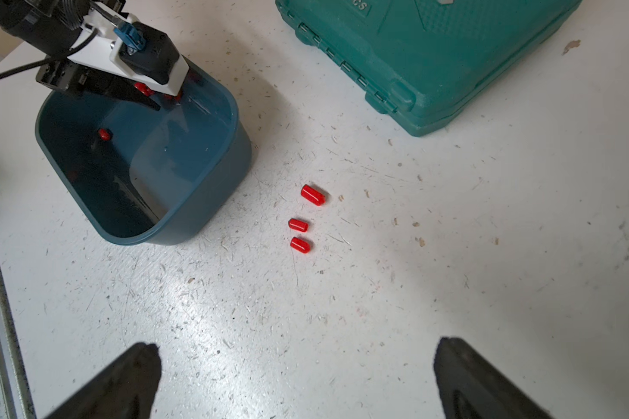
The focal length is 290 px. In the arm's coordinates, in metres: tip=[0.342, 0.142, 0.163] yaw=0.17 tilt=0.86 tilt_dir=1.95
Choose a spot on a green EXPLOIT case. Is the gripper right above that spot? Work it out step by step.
Green EXPLOIT case: pixel (426, 16)
Spot straight below the gripper: (334, 334)
Offset right in the picture ≈ 0.094 m
Offset up in the picture ≈ 0.239 m
Picture right, in the arm's axes = (cos(yaw), sin(yaw)) = (cos(0.17), sin(0.17)) = (0.986, 0.169)
Picture up, in the arm's axes = (-sin(yaw), cos(yaw)) = (-0.169, 0.986)
Move = offset right * picture right + offset up * picture up = 0.094 * (0.986, 0.169) + 0.239 * (-0.169, 0.986) = (0.052, 0.252) m
New position = tip + move = (0.342, 0.142) + (0.052, 0.252) = (0.394, 0.394) m
Length of the move = sqrt(0.052^2 + 0.252^2) = 0.257 m
Lined up (within 0.02 m)? 0.257 >= 0.02, so no
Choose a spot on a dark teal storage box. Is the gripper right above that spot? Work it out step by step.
Dark teal storage box: pixel (151, 183)
Spot straight below the gripper: (334, 334)
Offset right in the picture ≈ -0.205 m
Offset up in the picture ≈ 0.144 m
Picture right, in the arm's axes = (cos(yaw), sin(yaw)) = (cos(0.17), sin(0.17)) = (0.986, 0.169)
Picture up, in the arm's axes = (-sin(yaw), cos(yaw)) = (-0.169, 0.986)
Move = offset right * picture right + offset up * picture up = -0.205 * (0.986, 0.169) + 0.144 * (-0.169, 0.986) = (-0.226, 0.107) m
New position = tip + move = (0.342, 0.142) + (-0.226, 0.107) = (0.116, 0.249) m
Length of the move = sqrt((-0.226)^2 + 0.107^2) = 0.250 m
Lined up (within 0.02 m)? 0.250 >= 0.02, so no
